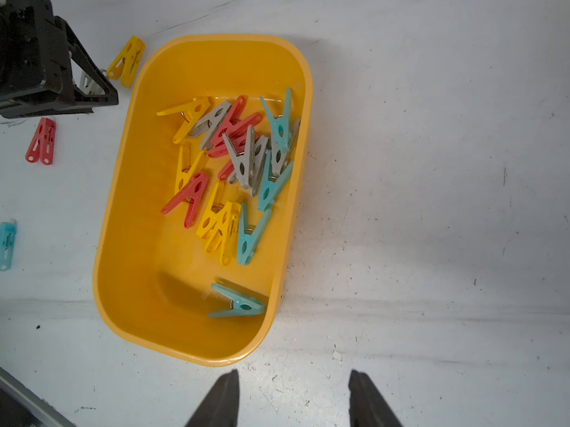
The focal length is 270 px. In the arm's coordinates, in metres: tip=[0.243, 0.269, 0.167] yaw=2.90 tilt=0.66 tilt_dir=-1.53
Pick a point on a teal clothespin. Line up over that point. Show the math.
Teal clothespin: pixel (248, 238)
Going straight down, the gripper lands at: (333, 324)
Gap right in the picture ≈ -0.078 m
Gap up in the picture ≈ 0.074 m
Picture right, in the arm's axes = (cos(yaw), sin(yaw)) = (cos(2.90), sin(2.90)) = (-0.971, 0.239)
Picture up, in the arm's axes = (-sin(yaw), cos(yaw)) = (-0.239, -0.971)
Move = gap right * picture right + gap up * picture up = -0.078 * (-0.971, 0.239) + 0.074 * (-0.239, -0.971) = (0.058, -0.090) m
Target = tip + move = (0.243, 0.269) + (0.058, -0.090) = (0.301, 0.179) m
Distance to move = sqrt(0.058^2 + (-0.090)^2) = 0.107 m
Lined up before the move (within 0.02 m)? 0.107 >= 0.02, so no
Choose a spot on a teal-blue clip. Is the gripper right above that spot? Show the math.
Teal-blue clip: pixel (2, 245)
Going straight down, the gripper lands at: (333, 324)
Gap right in the picture ≈ -0.414 m
Gap up in the picture ≈ 0.075 m
Picture right, in the arm's axes = (cos(yaw), sin(yaw)) = (cos(2.90), sin(2.90)) = (-0.971, 0.239)
Picture up, in the arm's axes = (-sin(yaw), cos(yaw)) = (-0.239, -0.971)
Move = gap right * picture right + gap up * picture up = -0.414 * (-0.971, 0.239) + 0.075 * (-0.239, -0.971) = (0.384, -0.172) m
Target = tip + move = (0.243, 0.269) + (0.384, -0.172) = (0.627, 0.097) m
Distance to move = sqrt(0.384^2 + (-0.172)^2) = 0.421 m
Lined up (within 0.02 m)? 0.421 >= 0.02, so no
